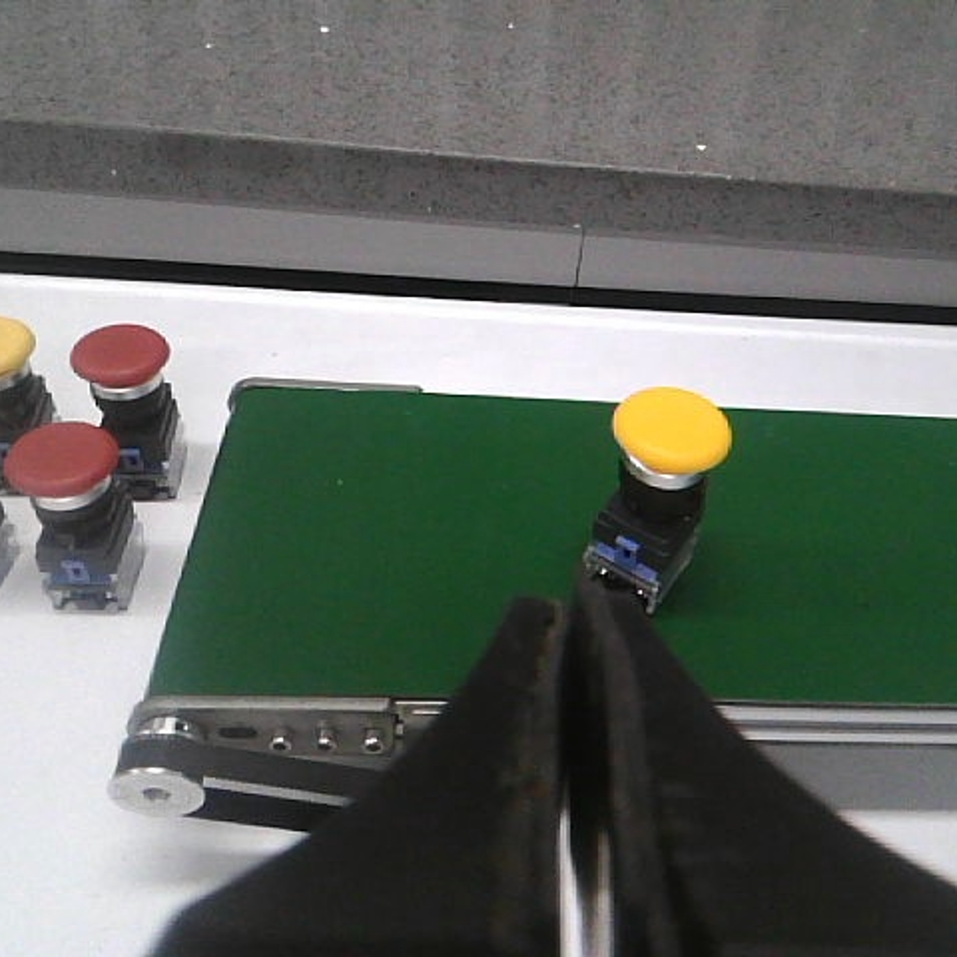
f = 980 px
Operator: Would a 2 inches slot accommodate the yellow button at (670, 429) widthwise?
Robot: yes
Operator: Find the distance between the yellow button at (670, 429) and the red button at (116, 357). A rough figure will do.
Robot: about 10 inches
